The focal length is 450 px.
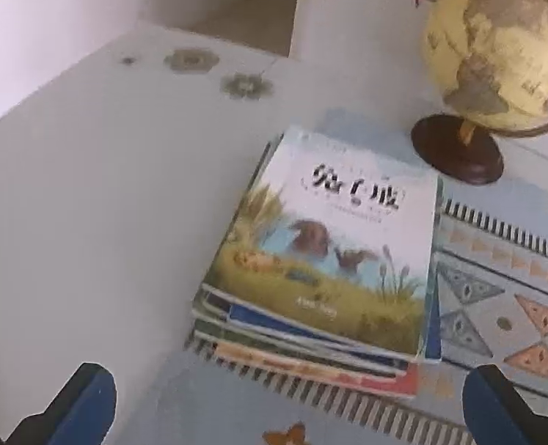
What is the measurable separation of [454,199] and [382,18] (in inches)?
11.26

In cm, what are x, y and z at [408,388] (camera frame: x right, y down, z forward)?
(10.8, 13.3, 33.3)

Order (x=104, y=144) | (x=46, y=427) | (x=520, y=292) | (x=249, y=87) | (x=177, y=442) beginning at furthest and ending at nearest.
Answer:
(x=249, y=87) → (x=104, y=144) → (x=520, y=292) → (x=177, y=442) → (x=46, y=427)

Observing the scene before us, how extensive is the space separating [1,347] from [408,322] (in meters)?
0.342

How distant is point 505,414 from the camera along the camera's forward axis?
3.28 inches

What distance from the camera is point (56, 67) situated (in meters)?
1.569

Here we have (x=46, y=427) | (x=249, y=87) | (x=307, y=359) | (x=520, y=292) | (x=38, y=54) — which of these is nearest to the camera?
(x=46, y=427)

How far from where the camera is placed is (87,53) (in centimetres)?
169.9

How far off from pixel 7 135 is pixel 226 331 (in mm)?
413

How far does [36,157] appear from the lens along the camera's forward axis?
0.494 metres

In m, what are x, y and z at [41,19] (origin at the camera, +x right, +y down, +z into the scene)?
(-0.853, -0.752, 1.378)

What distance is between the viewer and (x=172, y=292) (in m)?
0.394

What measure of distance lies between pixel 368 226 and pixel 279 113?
26.9 cm

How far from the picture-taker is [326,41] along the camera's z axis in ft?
2.162

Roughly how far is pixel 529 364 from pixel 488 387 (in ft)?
1.164

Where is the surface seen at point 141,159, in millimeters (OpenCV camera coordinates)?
(-154, -74, 509)

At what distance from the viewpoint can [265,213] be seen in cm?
37.9

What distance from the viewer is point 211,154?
1.730 ft

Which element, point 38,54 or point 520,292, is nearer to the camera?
point 520,292

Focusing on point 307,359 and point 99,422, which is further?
point 307,359

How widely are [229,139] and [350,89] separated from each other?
22.8 cm

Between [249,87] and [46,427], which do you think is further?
[249,87]

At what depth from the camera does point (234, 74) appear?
0.656m
